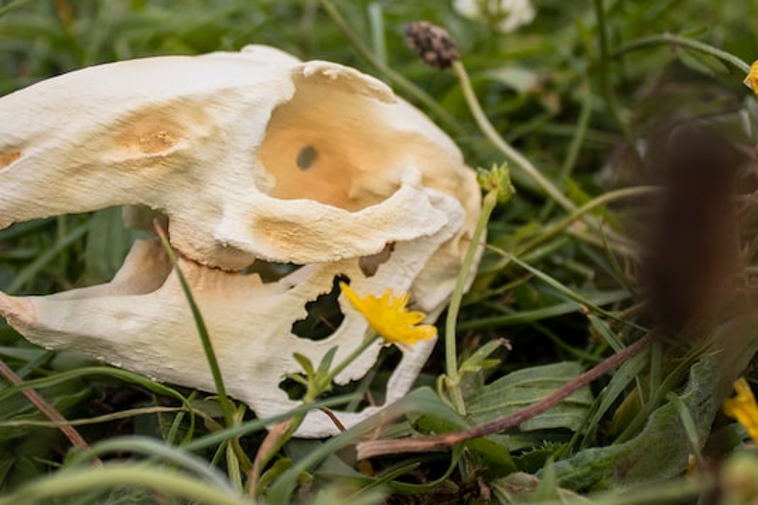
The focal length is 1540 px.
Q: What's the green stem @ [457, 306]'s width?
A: About 0.002 meters
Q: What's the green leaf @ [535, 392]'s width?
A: About 0.010 meters
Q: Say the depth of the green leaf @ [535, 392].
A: About 0.251 meters
